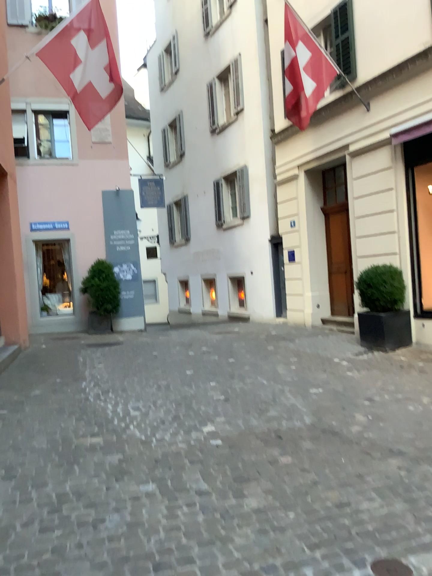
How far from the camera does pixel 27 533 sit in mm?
2447

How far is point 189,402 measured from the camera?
16.4ft

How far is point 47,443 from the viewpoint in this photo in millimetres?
3787

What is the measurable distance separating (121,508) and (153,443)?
3.55 feet

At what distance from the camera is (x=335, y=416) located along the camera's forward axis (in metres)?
4.51

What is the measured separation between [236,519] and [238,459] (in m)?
0.89

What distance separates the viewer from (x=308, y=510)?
8.93ft

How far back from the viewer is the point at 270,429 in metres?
4.14

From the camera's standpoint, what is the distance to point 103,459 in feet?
11.3

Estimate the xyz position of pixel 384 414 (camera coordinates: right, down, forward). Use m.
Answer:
(1.61, 1.26, 4.55)

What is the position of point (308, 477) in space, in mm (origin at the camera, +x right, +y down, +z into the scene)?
(618, 1295, 3182)

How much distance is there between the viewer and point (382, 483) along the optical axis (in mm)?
3078

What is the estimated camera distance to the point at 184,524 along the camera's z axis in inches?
100.0

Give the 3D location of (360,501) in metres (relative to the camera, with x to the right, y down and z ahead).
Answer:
(0.86, 1.30, 2.84)
